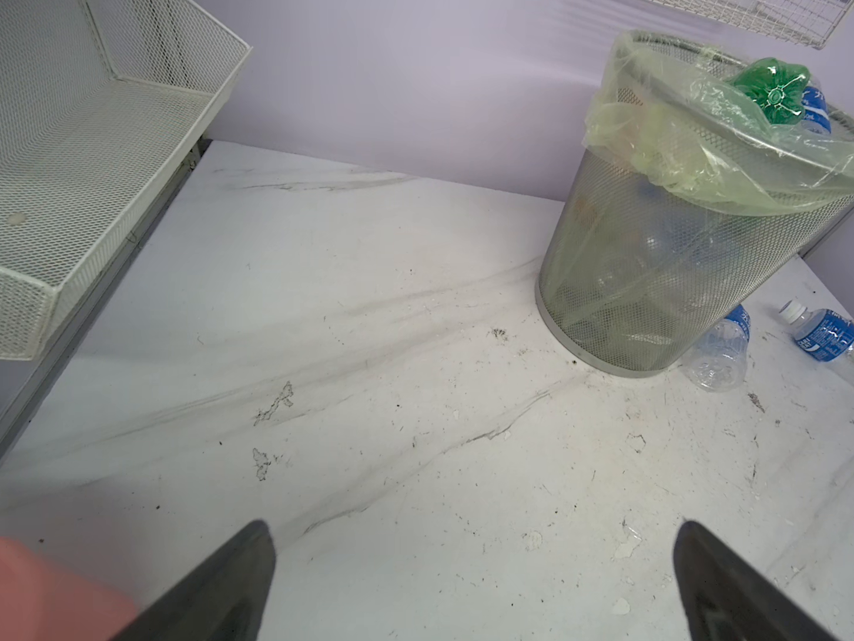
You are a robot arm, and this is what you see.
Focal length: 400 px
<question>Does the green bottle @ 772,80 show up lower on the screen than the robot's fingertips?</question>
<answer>no</answer>
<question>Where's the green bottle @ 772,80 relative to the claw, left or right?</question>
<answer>right</answer>
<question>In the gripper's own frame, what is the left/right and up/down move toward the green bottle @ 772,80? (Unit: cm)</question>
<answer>25.2 cm to the right and 10.5 cm up</answer>
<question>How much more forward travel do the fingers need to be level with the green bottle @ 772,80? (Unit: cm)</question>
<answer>31.5 cm</answer>
